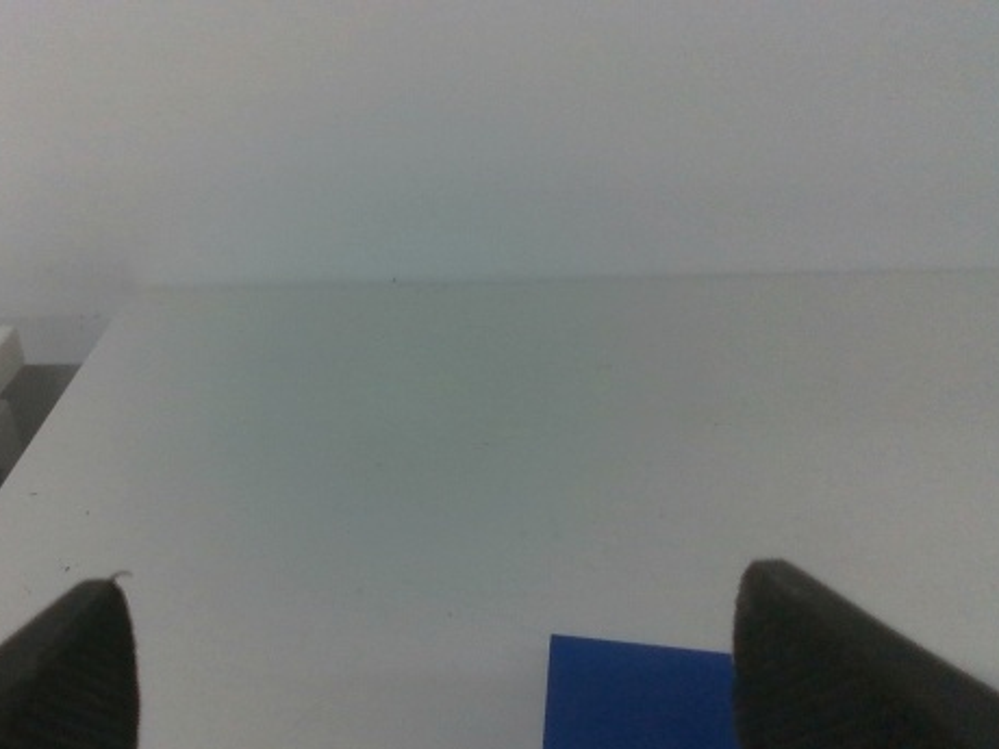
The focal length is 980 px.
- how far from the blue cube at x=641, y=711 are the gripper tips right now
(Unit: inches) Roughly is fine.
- Around 7 inches.
